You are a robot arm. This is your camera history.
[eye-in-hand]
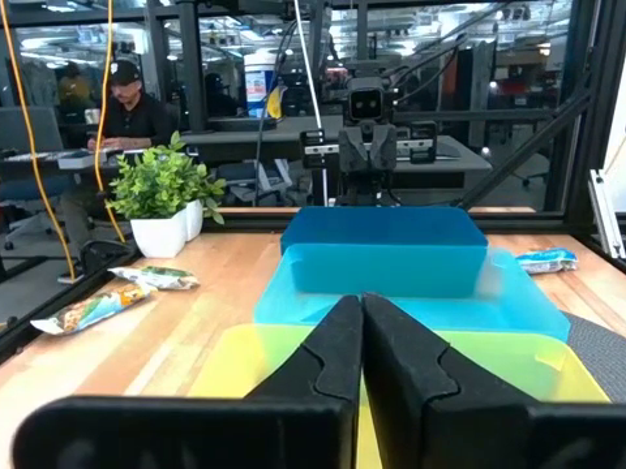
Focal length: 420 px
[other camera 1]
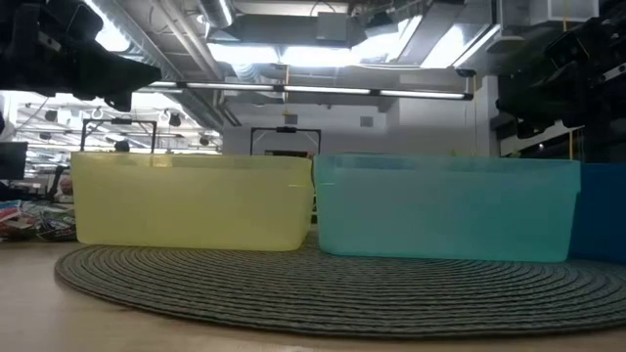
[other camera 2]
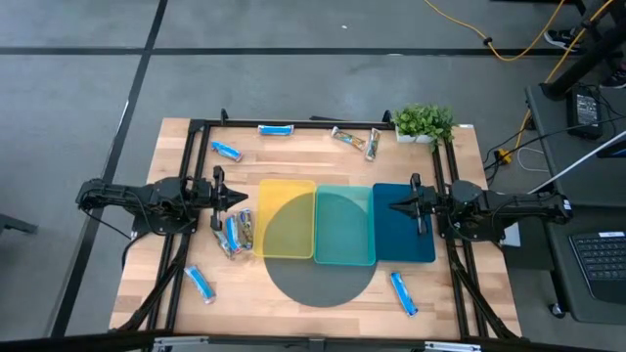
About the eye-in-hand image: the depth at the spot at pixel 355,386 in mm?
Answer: 62 millimetres
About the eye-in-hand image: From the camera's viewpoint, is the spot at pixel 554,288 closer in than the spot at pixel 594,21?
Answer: Yep
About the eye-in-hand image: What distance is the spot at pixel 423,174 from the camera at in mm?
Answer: 1065 millimetres
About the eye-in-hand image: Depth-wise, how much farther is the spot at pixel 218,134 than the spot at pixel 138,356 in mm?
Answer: 720 millimetres
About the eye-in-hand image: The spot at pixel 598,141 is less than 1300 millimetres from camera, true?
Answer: Yep
